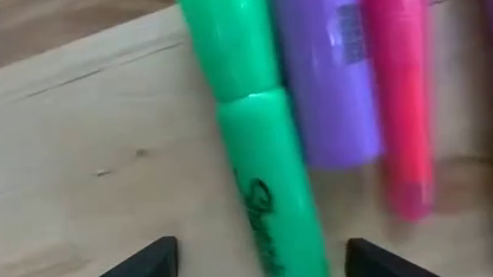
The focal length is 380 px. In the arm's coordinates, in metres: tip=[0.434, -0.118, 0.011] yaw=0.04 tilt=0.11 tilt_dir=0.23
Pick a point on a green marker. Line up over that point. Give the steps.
Green marker: at (259, 178)
Spot straight below the gripper: (269, 259)
Offset right in the picture ≈ -0.005 m
Offset up in the picture ≈ 0.028 m
Picture right, in the arm's axes = (cos(yaw), sin(yaw)) = (cos(0.04), sin(0.04)) = (0.999, 0.040)
Picture up, in the arm's axes = (-sin(yaw), cos(yaw)) = (-0.040, 0.999)
Move = offset right * picture right + offset up * picture up = -0.005 * (0.999, 0.040) + 0.028 * (-0.040, 0.999) = (-0.006, 0.028) m
New position = tip + move = (0.434, -0.118) + (-0.006, 0.028) = (0.428, -0.090) m
Length of the move = sqrt((-0.006)^2 + 0.028^2) = 0.029 m
Lined up before the move (within 0.02 m)? 0.029 >= 0.02, so no
